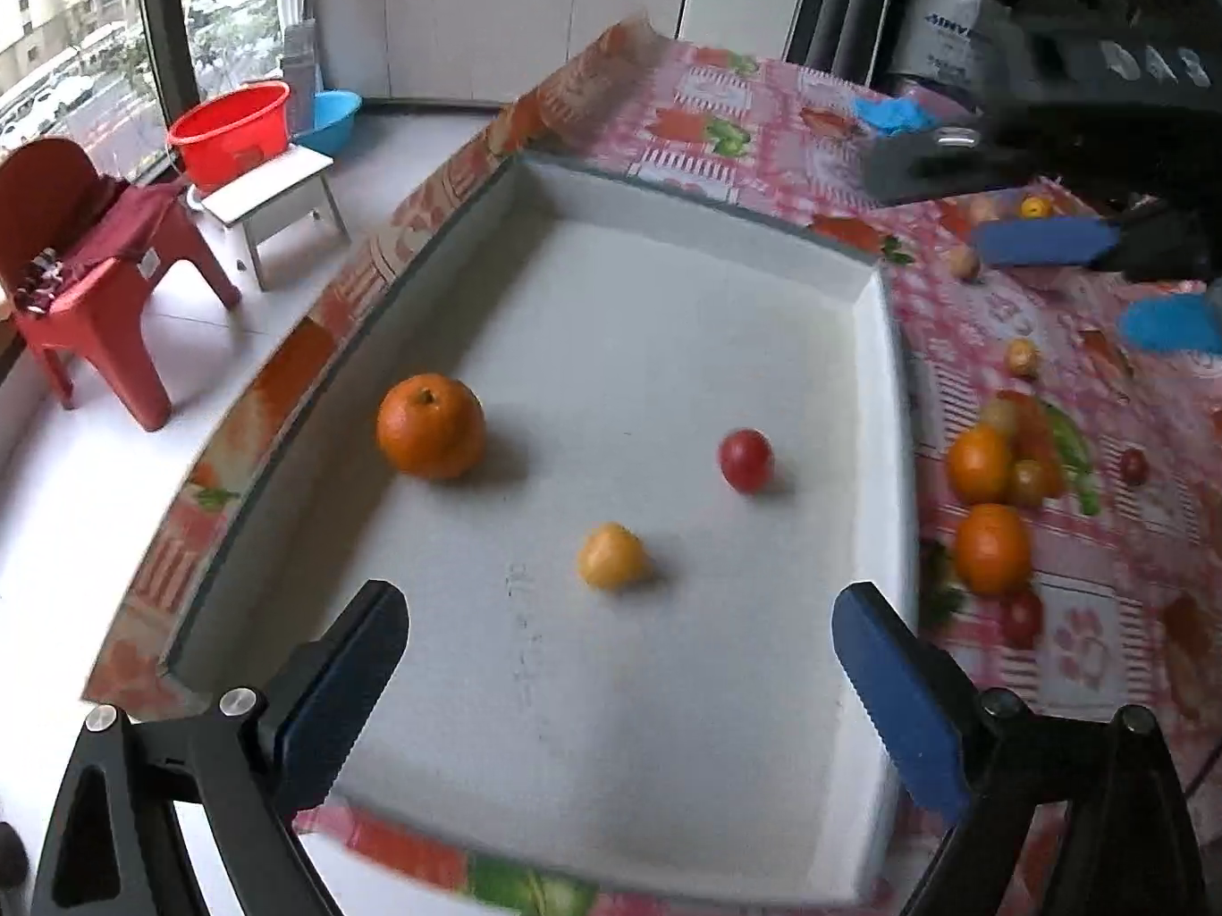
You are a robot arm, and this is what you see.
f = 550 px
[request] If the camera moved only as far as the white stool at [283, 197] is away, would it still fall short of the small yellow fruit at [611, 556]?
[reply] no
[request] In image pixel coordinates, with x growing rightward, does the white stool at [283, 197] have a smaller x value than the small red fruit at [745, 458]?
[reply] yes
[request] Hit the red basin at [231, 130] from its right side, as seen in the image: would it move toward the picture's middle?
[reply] no
